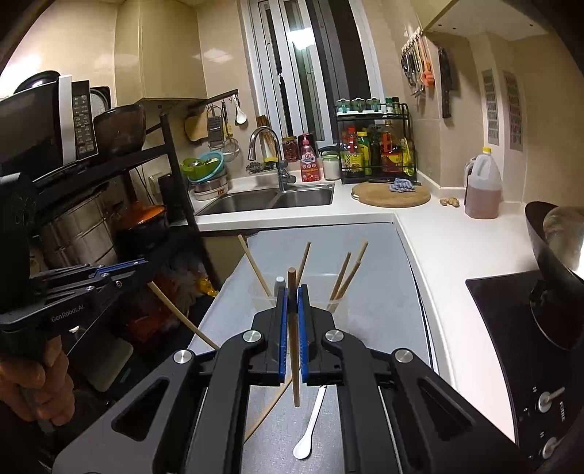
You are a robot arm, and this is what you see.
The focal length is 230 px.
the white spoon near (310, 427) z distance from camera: 24.0 centimetres.
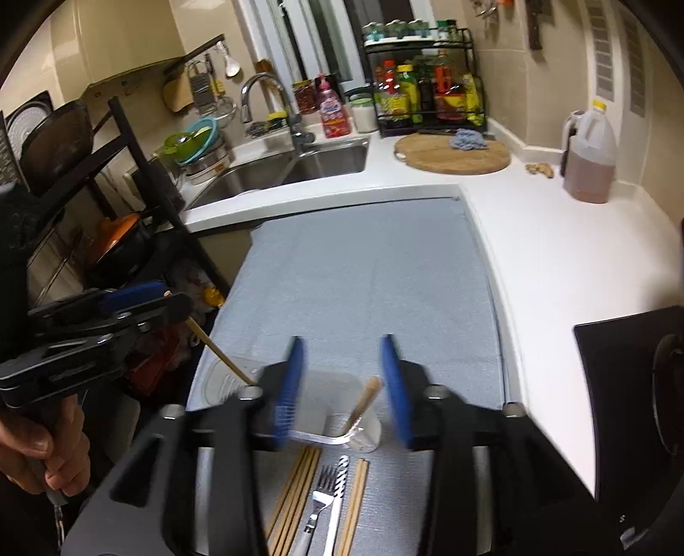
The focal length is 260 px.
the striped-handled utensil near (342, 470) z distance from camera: 25.7 centimetres.
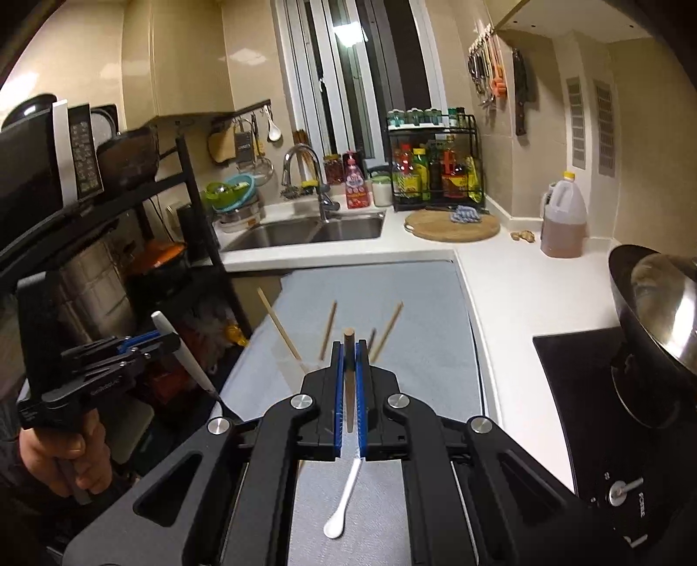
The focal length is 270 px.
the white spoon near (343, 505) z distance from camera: 26.5 centimetres.
